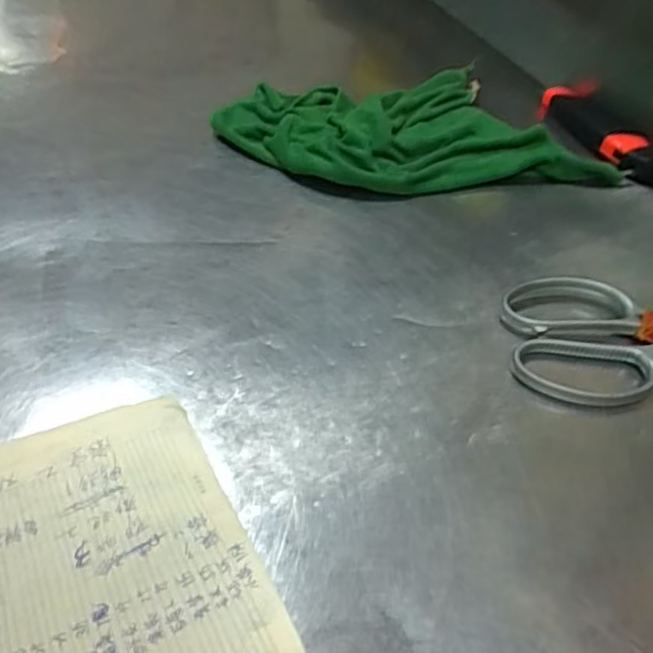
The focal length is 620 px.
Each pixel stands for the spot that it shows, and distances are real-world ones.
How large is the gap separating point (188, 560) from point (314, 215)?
0.29 m

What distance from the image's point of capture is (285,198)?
49.3 cm

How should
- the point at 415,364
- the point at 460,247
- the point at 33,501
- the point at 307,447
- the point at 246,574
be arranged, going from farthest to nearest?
the point at 460,247
the point at 415,364
the point at 307,447
the point at 33,501
the point at 246,574

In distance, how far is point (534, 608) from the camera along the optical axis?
289mm

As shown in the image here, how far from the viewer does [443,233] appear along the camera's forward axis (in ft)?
1.59

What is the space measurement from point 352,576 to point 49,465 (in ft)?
0.52

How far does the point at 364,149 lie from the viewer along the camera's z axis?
512mm

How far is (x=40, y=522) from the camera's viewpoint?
286 millimetres

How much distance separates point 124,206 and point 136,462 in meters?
0.23

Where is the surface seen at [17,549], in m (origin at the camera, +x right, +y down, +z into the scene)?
(-0.138, 0.099, 0.277)

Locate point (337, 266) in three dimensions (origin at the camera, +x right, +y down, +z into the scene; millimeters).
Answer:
(8, -43, 446)

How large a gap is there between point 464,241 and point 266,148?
186 mm

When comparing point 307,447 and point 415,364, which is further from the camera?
point 415,364

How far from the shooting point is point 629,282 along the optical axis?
45.9 centimetres

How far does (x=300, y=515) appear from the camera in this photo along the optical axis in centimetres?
31.4

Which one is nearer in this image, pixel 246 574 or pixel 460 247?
pixel 246 574

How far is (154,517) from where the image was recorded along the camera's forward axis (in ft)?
0.95

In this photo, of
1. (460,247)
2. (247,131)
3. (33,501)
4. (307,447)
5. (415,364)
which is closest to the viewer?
(33,501)

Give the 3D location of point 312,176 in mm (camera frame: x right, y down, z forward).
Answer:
(-11, -122, 504)

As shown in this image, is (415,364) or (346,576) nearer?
(346,576)

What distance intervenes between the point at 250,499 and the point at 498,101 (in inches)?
19.97

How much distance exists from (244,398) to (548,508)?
0.17 meters

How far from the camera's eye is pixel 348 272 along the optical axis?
0.44 m
